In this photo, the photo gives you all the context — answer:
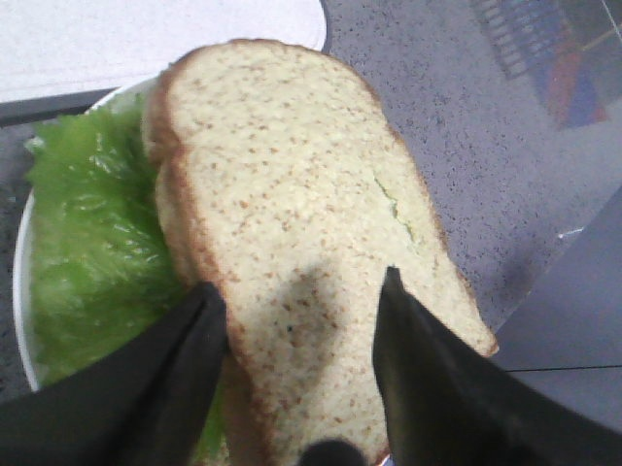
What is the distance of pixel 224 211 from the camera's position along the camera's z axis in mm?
138

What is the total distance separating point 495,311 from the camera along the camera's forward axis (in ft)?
1.057

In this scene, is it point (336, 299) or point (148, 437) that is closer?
point (148, 437)

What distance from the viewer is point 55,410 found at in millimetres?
66

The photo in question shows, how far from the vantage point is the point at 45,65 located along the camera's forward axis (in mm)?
177

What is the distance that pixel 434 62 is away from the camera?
371 mm

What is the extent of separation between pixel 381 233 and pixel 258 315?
58mm

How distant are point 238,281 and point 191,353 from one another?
0.135 ft

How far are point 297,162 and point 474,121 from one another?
10.50 inches

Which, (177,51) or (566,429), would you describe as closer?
(566,429)

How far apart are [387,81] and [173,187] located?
0.739 ft

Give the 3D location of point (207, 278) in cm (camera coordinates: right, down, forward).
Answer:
(-2.9, 1.8, 13.1)

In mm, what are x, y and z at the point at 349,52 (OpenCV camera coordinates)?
(24, -102, 306)

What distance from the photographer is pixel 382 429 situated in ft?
0.500

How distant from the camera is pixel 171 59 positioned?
0.213m

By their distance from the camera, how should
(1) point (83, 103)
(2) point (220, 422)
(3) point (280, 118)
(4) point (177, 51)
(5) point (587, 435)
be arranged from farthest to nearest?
(4) point (177, 51) → (1) point (83, 103) → (3) point (280, 118) → (2) point (220, 422) → (5) point (587, 435)

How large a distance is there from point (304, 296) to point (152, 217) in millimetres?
55

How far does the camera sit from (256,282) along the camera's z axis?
0.138m

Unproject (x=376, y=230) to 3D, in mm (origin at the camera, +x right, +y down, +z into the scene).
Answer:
(23, 7, 171)

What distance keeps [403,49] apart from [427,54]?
29 millimetres

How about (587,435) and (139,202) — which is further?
(139,202)

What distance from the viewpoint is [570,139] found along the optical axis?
1.635 ft

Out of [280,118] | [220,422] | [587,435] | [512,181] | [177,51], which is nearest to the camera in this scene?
[587,435]
